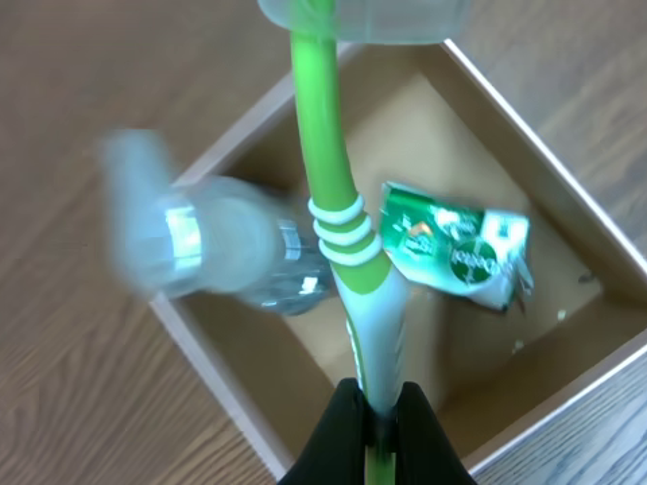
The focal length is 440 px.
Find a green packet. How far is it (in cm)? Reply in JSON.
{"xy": [454, 244], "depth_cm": 25.9}
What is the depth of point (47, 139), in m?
0.350
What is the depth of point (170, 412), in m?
0.330
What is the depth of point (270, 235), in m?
0.186
